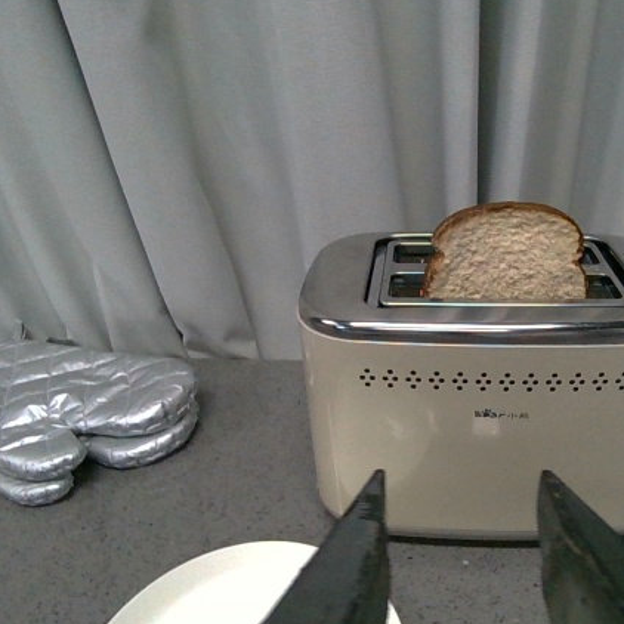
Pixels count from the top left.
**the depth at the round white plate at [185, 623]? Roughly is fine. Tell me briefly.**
Depth: 36 cm.

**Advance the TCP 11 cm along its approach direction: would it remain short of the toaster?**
yep

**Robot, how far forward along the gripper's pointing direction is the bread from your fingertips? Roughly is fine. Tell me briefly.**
I'd say 25 cm.

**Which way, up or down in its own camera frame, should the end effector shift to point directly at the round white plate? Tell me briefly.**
That's a move down.

